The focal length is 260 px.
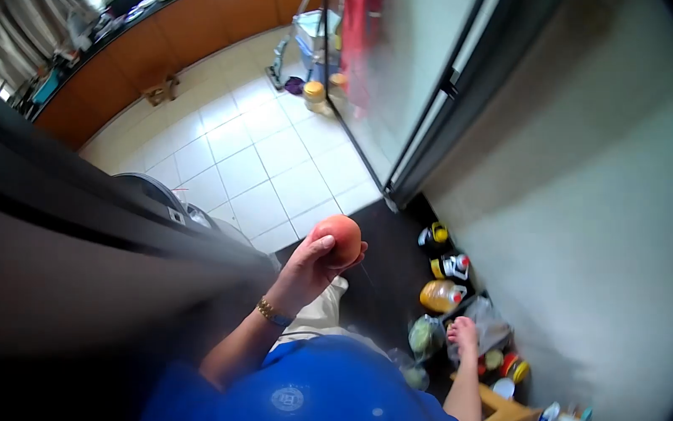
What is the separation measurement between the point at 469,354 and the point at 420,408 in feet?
1.345

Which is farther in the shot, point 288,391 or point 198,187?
point 198,187

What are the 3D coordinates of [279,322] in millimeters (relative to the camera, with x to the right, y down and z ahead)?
(-91, 181, 382)

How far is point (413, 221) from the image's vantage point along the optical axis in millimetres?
1577

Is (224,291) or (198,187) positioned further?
(198,187)

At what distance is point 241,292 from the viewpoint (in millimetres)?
948

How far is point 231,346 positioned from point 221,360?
0.030 m

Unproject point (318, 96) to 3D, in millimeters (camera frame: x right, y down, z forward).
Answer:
(-122, -816, 1731)

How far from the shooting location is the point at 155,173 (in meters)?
1.604

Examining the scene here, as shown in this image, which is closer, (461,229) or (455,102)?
(455,102)

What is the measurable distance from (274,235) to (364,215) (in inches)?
22.29

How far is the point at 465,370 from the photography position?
1.596ft

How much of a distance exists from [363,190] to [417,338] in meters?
0.954

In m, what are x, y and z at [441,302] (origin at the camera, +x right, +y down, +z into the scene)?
(0.549, 0.480, 1.213)

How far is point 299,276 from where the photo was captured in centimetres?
37.8

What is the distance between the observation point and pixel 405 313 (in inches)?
56.58

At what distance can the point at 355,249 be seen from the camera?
0.395 meters

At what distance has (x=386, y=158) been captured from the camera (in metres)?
1.558

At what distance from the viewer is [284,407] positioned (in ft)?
0.666

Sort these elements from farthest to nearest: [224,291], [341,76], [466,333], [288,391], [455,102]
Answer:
[341,76], [224,291], [455,102], [466,333], [288,391]

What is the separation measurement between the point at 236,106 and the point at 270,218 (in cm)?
98.3

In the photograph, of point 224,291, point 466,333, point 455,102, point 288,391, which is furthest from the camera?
point 224,291

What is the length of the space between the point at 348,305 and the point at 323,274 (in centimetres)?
123.0
